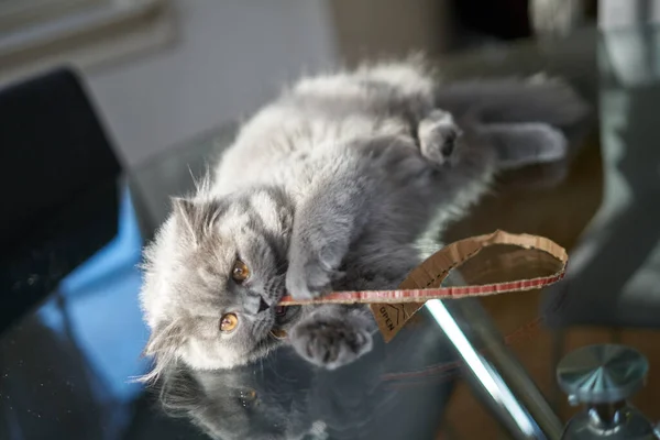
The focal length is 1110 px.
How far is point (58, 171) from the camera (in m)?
1.06
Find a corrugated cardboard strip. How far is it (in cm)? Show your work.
Pixel: (433, 277)
Edges: (279, 304), (563, 249)
Apparent span = sqrt((563 - 279)**2 + (304 - 249)**2) = 289 px
True span ~ 17.9 cm
Depth = focal length * true span / apparent span = 1110 * 17.9 / 289 = 68.8 cm
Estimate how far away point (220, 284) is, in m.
0.72
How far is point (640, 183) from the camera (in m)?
0.81
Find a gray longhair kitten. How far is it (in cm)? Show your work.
Pixel: (332, 206)
Edges: (147, 344), (543, 77)
Apparent span = sqrt((543 - 147)**2 + (344 - 77)**2) = 478 px
True span ~ 34.1 cm
Depth = focal length * true span / apparent span = 1110 * 34.1 / 478 = 79.2 cm
